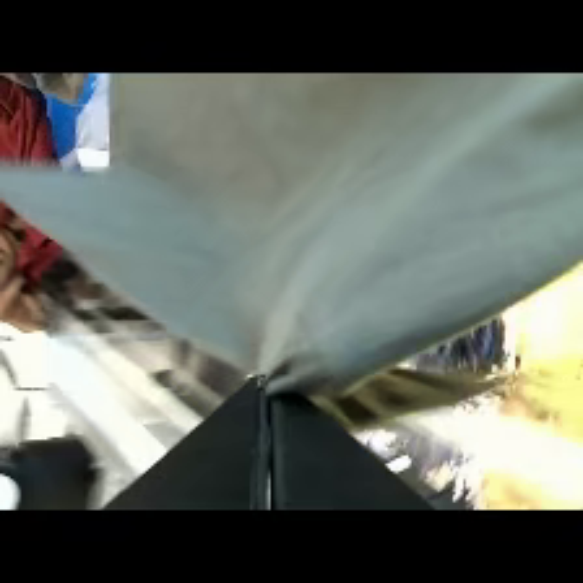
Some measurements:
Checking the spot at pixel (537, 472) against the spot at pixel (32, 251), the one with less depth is the spot at pixel (537, 472).
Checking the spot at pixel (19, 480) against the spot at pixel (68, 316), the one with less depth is the spot at pixel (19, 480).
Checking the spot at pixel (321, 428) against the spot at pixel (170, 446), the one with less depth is the spot at pixel (321, 428).
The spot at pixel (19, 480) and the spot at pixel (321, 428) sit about 0.61 m from each other.
